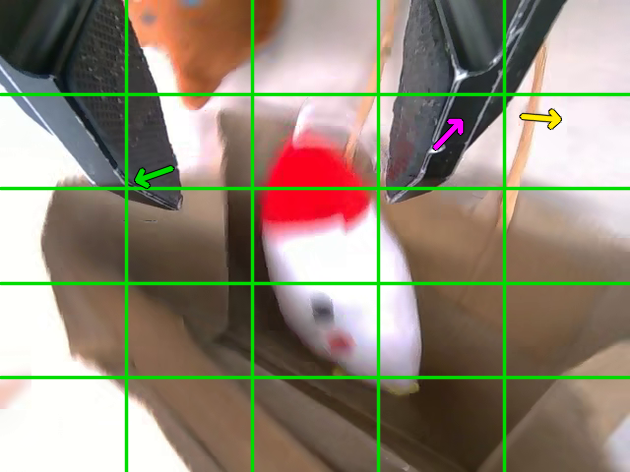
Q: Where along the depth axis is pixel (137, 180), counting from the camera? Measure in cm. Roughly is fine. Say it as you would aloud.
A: eight centimetres
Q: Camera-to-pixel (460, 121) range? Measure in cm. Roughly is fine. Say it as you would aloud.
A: seven centimetres
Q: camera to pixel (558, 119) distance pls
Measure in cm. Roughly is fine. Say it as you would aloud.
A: fifteen centimetres
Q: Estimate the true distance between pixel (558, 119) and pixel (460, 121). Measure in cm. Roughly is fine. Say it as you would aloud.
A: twelve centimetres
